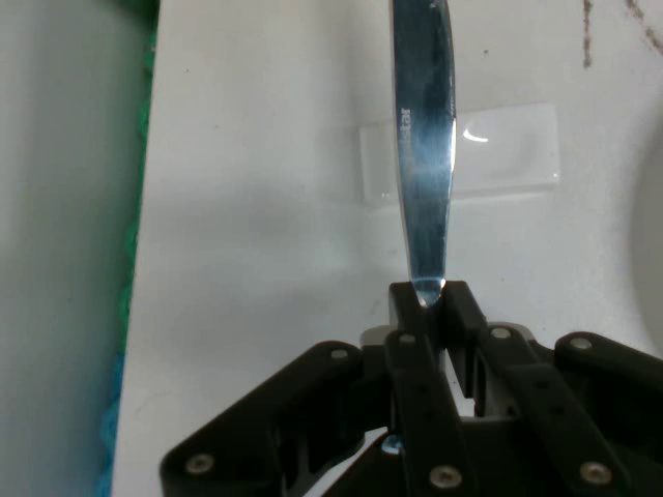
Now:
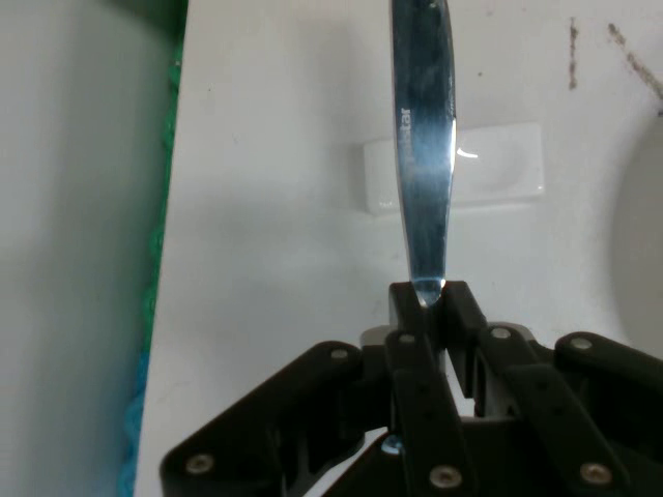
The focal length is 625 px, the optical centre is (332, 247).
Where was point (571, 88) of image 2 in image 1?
[586, 66]
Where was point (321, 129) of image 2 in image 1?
[313, 114]
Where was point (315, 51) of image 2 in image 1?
[305, 27]
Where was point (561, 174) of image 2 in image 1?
[577, 160]
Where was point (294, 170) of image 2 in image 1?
[284, 158]
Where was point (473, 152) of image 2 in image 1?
[483, 136]
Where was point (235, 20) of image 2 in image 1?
out of view
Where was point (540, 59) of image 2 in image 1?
[552, 35]
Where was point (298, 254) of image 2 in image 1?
[290, 250]
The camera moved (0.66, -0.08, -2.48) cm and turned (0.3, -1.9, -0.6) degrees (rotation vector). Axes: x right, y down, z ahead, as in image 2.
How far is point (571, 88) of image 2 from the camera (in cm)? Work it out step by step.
Match in image 1: (586, 66)
Lens distortion: small
With the camera's turn undone = (586, 66) rotated by (-0.3, 1.9, 0.6) degrees = (612, 70)
Disparity in x = 612 - 571 = 41 px
Pixels from centre = 612 - 332 = 280 px
Depth = (focal length * move right - pixels from centre * move ahead) / disparity = (625 * 0.66 - 280 * (-2.48)) / 41 = (412.5 - (-694.4)) / 41 = 1106.9 / 41 = 27.0 cm
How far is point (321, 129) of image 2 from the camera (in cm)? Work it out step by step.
Match in image 1: (313, 114)
Lens distortion: small
With the camera's turn undone = (313, 114) rotated by (-0.3, 1.9, 0.6) degrees = (335, 117)
Disparity in x = 335 - 321 = 14 px
Pixels from centre = 335 - 332 = 3 px
Depth = (focal length * move right - pixels from centre * move ahead) / disparity = (625 * 0.66 - 3 * (-2.48)) / 14 = (412.5 - (-7.44)) / 14 = 419.94 / 14 = 30.0 cm
